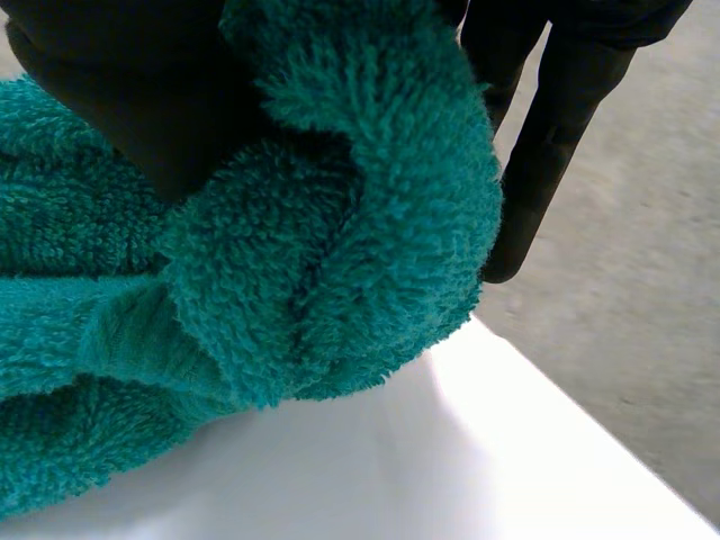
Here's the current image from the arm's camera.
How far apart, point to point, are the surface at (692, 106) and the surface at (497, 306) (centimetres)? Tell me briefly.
Around 32.2 cm, point to point.
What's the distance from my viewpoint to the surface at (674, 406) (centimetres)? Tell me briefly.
Roughly 60.9 cm from the viewpoint.
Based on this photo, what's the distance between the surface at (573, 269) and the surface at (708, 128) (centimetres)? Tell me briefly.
Straight line: 22.4 cm.
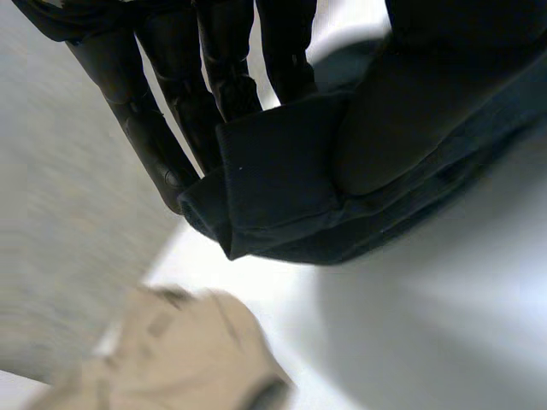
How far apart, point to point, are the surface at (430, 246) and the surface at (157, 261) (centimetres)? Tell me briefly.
Around 53.1 cm, point to point.
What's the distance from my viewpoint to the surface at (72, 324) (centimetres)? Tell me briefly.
Roughly 57.5 cm from the viewpoint.
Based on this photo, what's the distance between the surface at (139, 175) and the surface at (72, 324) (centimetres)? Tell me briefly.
Straight line: 28.3 cm.
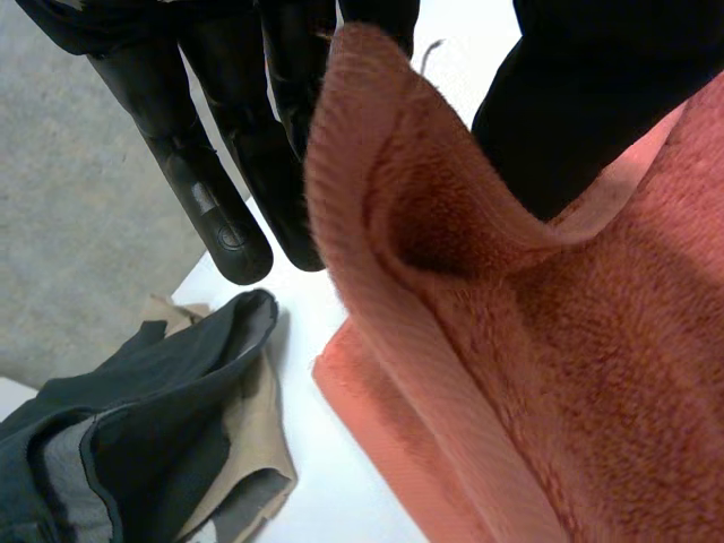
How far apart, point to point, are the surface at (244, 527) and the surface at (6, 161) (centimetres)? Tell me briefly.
Around 52.1 cm, point to point.
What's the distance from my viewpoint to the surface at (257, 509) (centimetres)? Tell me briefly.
Roughly 21.7 cm from the viewpoint.
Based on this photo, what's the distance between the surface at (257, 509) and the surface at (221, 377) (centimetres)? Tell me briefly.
Straight line: 7.0 cm.
